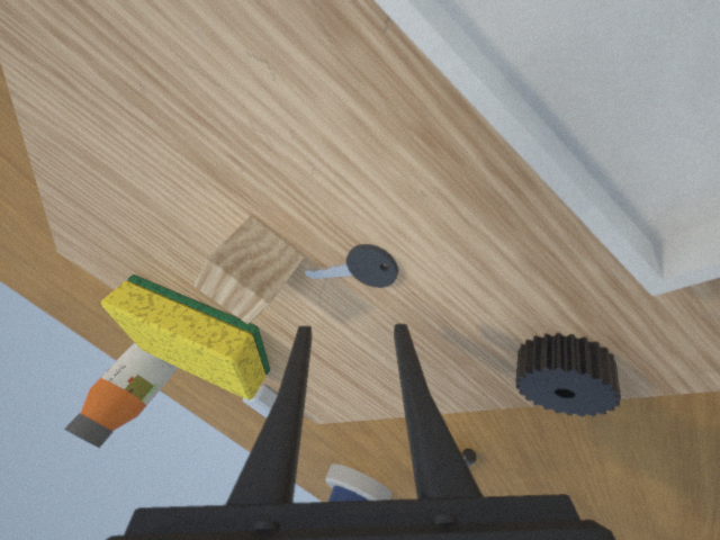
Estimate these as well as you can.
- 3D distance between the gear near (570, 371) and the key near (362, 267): 8 cm
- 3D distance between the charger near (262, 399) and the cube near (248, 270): 21 cm
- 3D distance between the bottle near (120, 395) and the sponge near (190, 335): 11 cm
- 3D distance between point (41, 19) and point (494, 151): 16 cm
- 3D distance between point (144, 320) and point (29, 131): 12 cm
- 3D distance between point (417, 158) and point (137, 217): 16 cm
